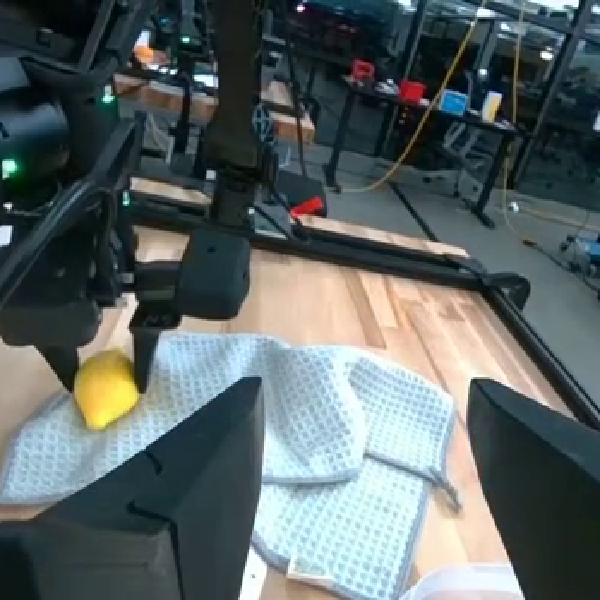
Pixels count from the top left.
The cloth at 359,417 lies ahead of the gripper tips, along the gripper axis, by 27.7 centimetres.
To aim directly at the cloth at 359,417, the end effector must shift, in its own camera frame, down.
